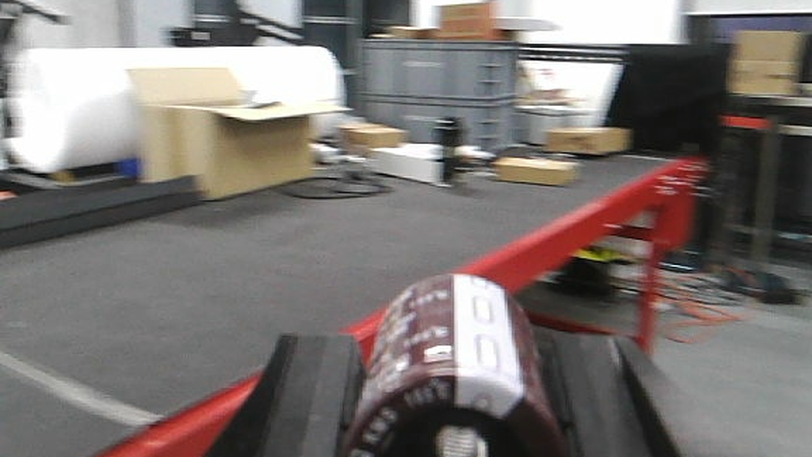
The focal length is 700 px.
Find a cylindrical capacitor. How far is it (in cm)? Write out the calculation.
Pixel: (451, 422)
Edges: (354, 415), (556, 415)
Span in the image = 556 − 354 = 202 px
True span ≈ 2.7 cm
Distance = focal length × true span / span in the image = 700 × 2.7 / 202 = 9.4 cm
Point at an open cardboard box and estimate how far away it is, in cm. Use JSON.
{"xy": [227, 140], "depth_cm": 205.7}
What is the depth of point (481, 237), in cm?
141.7
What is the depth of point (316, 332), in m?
1.120
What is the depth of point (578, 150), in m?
2.920
